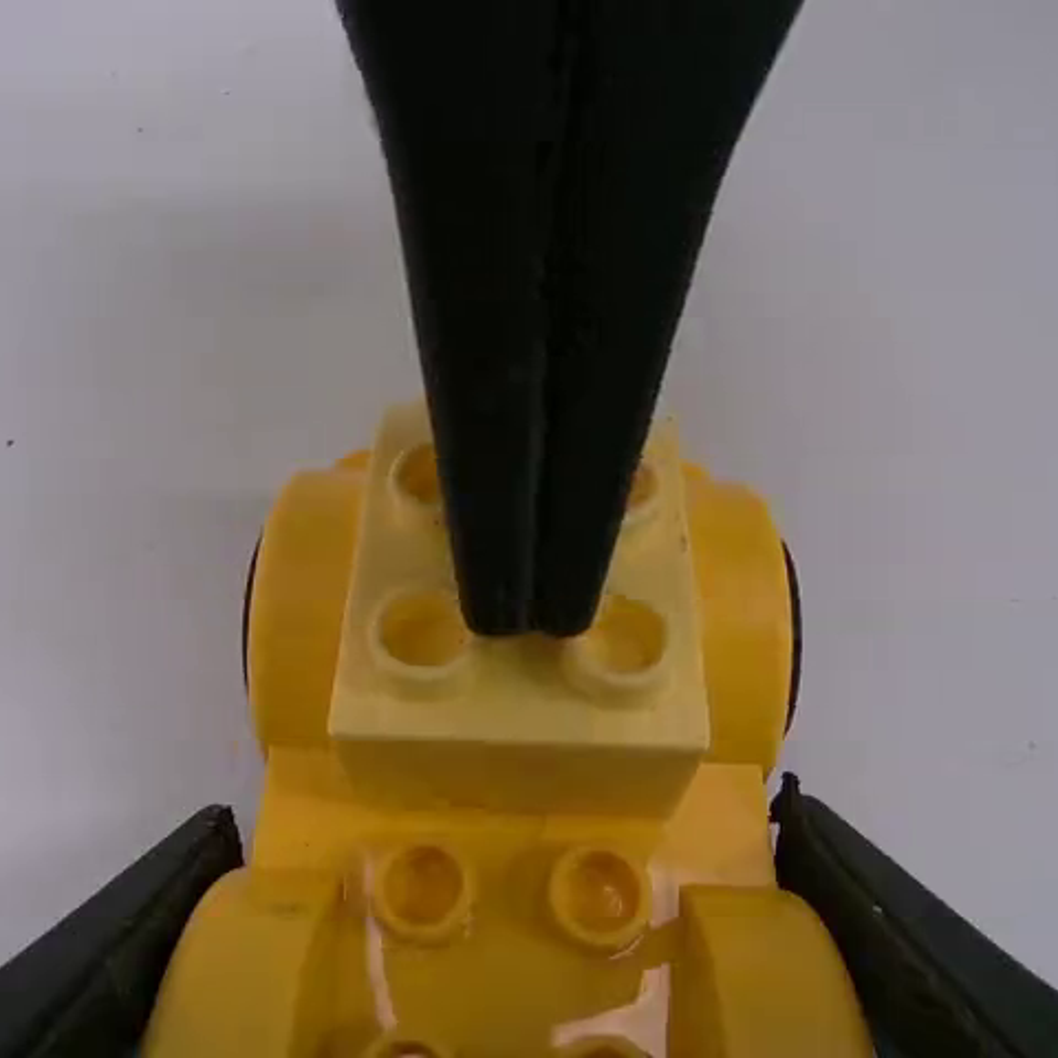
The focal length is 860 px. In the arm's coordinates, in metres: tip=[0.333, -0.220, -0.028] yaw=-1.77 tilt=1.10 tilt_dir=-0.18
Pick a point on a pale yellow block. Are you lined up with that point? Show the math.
Pale yellow block: pixel (521, 710)
Going straight down, the gripper lands at: (508, 849)
Offset right in the picture ~ 0.003 m
Offset up in the picture ~ 0.003 m
Picture right, in the arm's axes = (cos(yaw), sin(yaw)) = (cos(-1.77), sin(-1.77)) = (-0.198, -0.980)
Picture up, in the arm's axes = (-sin(yaw), cos(yaw)) = (0.980, -0.198)
Move = offset right * picture right + offset up * picture up = 0.003 * (-0.198, -0.980) + 0.003 * (0.980, -0.198) = (0.002, -0.004) m
Target = tip + move = (0.333, -0.220) + (0.002, -0.004) = (0.335, -0.224) m
Distance to move = sqrt(0.002**2 + (-0.004)**2) = 0.004 m
Lined up (within 0.02 m)? 0.004 < 0.02, so yes
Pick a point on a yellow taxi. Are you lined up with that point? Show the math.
Yellow taxi: pixel (516, 854)
Going straight down, the gripper lands at: (508, 849)
Offset right in the picture ~ 0.002 m
Offset up in the picture ~ -0.005 m
Picture right, in the arm's axes = (cos(yaw), sin(yaw)) = (cos(-1.77), sin(-1.77)) = (-0.198, -0.980)
Picture up, in the arm's axes = (-sin(yaw), cos(yaw)) = (0.980, -0.198)
Move = offset right * picture right + offset up * picture up = 0.002 * (-0.198, -0.980) + (-0.005) * (0.980, -0.198) = (-0.005, -0.001) m
Target = tip + move = (0.333, -0.220) + (-0.005, -0.001) = (0.328, -0.221) m
Distance to move = sqrt((-0.005)**2 + (-0.001)**2) = 0.005 m
Lined up (within 0.02 m)? 0.005 < 0.02, so yes
